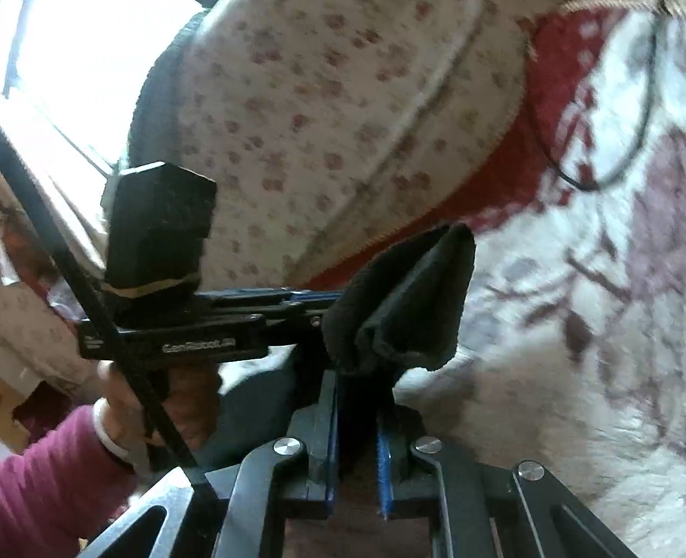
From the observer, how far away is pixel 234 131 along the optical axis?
0.531 m

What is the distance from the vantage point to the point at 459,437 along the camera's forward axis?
0.459 ft

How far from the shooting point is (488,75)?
0.297 metres

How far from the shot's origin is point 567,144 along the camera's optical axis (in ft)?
0.670

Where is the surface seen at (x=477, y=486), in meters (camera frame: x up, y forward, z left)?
(-0.046, 0.059, -0.030)

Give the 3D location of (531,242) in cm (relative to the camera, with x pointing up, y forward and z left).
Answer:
(2.9, 21.5, -13.8)

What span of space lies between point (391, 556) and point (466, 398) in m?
0.089

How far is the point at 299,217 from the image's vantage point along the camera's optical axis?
494 millimetres

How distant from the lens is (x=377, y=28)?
0.370 m

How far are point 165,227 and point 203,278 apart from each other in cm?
56.8

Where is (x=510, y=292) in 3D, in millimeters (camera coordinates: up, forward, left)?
(-7, 191, -105)

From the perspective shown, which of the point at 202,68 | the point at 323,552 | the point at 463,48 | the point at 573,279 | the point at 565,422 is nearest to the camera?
the point at 565,422

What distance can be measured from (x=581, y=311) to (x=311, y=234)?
392mm

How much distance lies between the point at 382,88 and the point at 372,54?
66mm

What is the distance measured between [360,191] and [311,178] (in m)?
0.086

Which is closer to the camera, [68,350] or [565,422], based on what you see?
[565,422]

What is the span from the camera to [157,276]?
0.156 meters

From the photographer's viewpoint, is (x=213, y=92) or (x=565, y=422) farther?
(x=213, y=92)

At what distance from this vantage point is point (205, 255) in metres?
0.659

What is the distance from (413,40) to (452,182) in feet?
0.669

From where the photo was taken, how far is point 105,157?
1208 mm

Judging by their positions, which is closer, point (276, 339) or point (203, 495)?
point (203, 495)

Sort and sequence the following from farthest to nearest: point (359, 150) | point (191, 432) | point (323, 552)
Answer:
point (359, 150)
point (191, 432)
point (323, 552)
